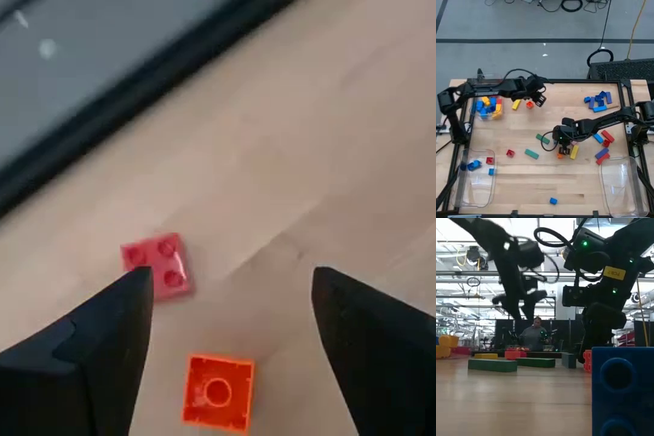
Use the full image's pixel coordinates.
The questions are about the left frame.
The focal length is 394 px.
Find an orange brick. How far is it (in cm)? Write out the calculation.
Position in the image: (217, 390)
Endpoints: (184, 390), (251, 397)
Span in pixels = √((251 − 184)² + (397 − 390)²) = 67 px
Real span ≈ 3.2 cm
Distance = focal length × real span / span in pixels = 394 × 3.2 / 67 = 18.8 cm
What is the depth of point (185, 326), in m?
0.215
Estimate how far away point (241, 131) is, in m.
0.239
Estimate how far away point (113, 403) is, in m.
0.074
